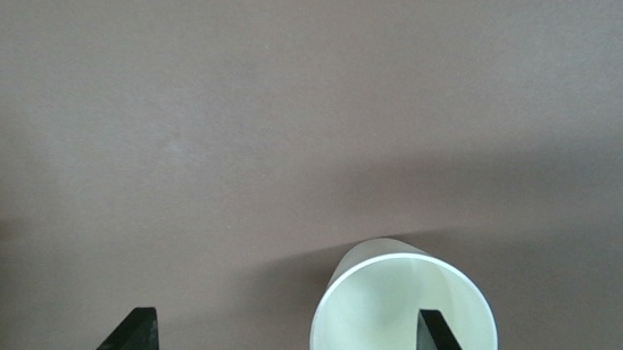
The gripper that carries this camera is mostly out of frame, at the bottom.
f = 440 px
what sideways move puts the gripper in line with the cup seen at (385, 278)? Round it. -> right: 2 in
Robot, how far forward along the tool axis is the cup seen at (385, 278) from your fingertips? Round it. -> 4 in
